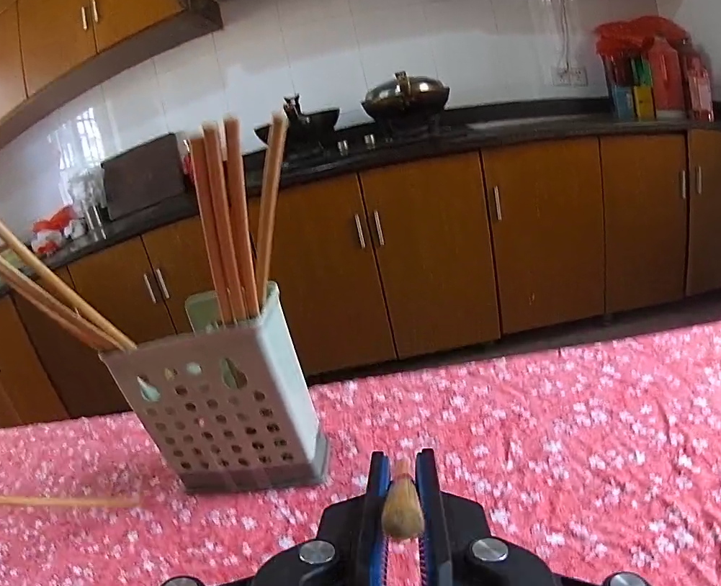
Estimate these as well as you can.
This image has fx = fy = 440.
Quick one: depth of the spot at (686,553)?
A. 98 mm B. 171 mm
B
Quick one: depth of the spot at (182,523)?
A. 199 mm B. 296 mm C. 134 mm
B
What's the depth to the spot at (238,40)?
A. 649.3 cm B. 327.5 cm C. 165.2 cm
C
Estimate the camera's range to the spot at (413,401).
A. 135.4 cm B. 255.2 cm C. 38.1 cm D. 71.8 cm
C
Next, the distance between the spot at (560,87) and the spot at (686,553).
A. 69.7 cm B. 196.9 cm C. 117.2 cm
B
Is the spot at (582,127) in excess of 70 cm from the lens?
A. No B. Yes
B
